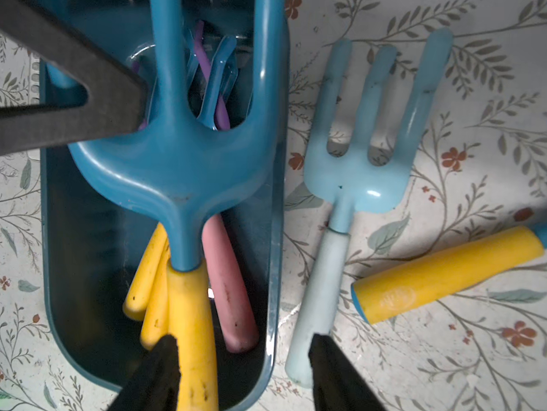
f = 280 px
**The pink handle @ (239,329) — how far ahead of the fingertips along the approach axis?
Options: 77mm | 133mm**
77mm

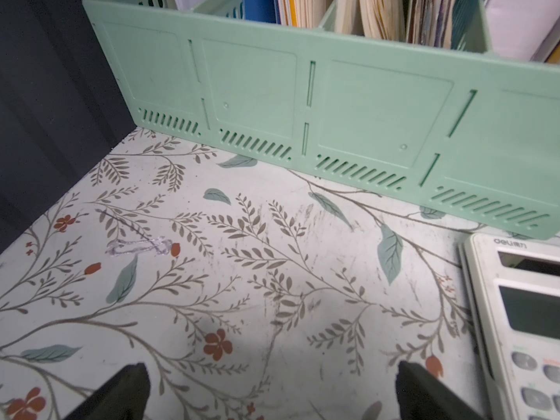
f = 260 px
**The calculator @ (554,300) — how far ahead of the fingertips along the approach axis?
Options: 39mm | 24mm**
39mm

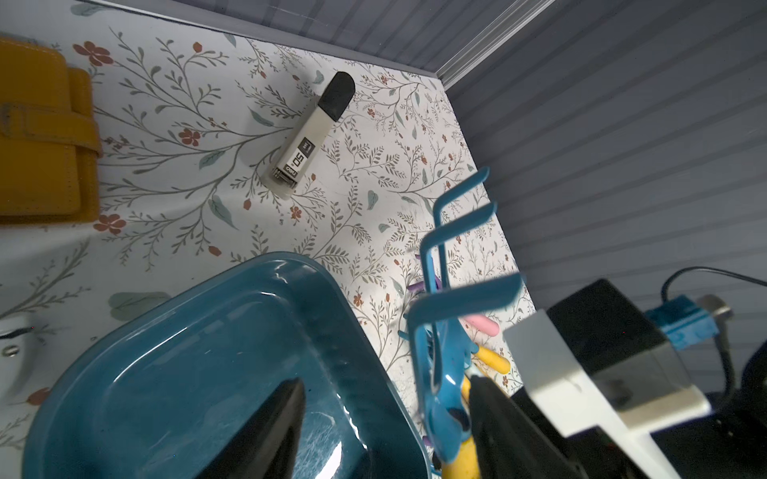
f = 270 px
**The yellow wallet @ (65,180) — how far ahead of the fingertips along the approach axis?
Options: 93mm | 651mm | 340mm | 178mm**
93mm

